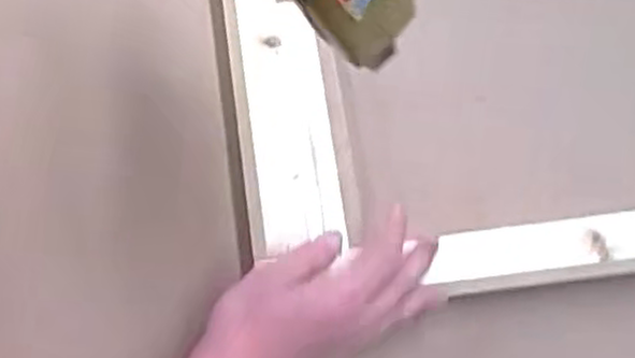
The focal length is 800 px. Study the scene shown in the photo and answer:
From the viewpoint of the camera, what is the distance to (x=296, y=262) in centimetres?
49.8

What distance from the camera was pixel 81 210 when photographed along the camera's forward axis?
592 millimetres

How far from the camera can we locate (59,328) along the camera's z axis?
56.1 cm

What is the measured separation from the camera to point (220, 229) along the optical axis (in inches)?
23.38

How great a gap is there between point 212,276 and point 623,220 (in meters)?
0.288

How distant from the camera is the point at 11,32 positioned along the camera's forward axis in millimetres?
603

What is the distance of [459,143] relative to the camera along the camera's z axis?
576 mm

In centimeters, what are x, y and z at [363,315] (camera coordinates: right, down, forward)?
(2.6, 8.0, 48.2)

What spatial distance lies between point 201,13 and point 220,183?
130 mm

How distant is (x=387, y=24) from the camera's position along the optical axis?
1.072ft

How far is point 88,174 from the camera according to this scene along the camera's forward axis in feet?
1.955

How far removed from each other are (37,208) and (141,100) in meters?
0.113

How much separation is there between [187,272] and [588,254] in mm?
279

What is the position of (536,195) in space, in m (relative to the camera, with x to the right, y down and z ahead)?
(0.152, 0.010, 0.574)

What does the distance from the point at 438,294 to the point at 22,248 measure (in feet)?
0.989

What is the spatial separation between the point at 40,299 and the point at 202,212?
133 millimetres

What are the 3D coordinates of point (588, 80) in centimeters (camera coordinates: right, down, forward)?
(20.2, -7.5, 61.4)

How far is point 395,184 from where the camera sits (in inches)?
21.64
